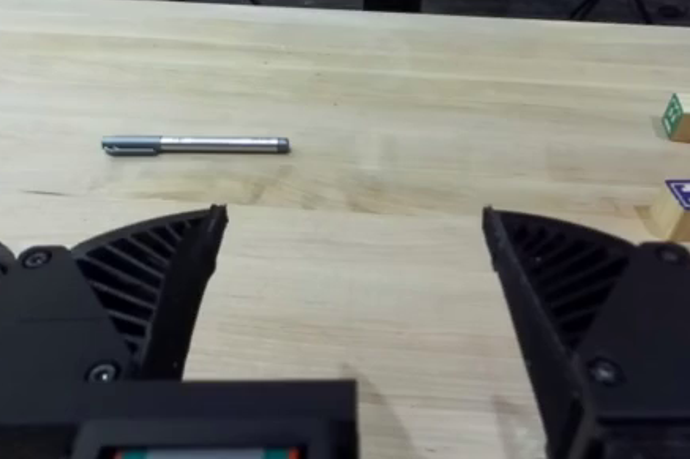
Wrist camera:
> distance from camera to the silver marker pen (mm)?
approximately 440 millimetres
